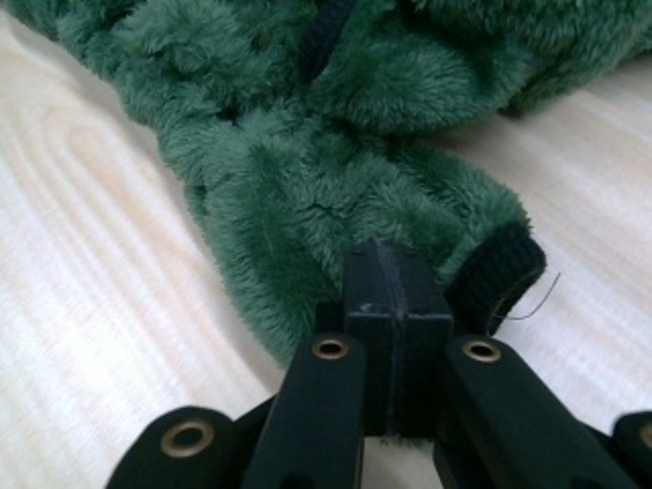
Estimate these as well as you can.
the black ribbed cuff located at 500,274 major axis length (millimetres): 21
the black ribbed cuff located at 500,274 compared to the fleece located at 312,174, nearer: black ribbed cuff
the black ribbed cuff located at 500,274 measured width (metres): 0.012
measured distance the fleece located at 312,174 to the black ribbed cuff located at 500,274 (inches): 1.9
